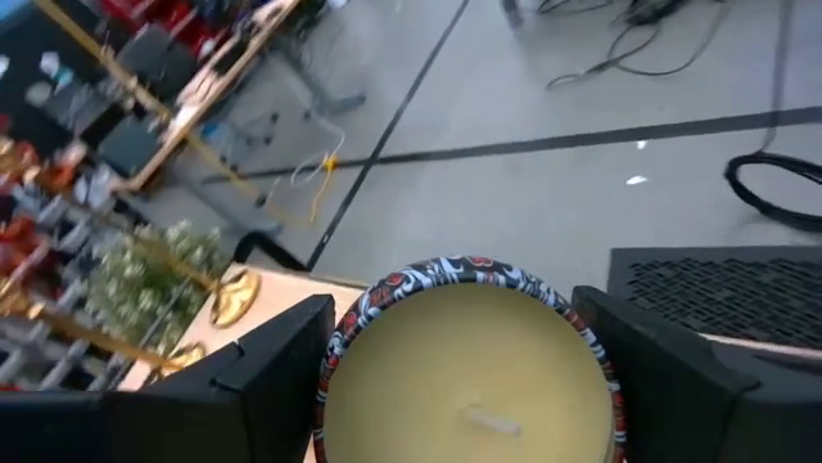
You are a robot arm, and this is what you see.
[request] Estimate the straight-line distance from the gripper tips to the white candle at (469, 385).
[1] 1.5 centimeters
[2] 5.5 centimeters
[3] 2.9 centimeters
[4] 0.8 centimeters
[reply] 3
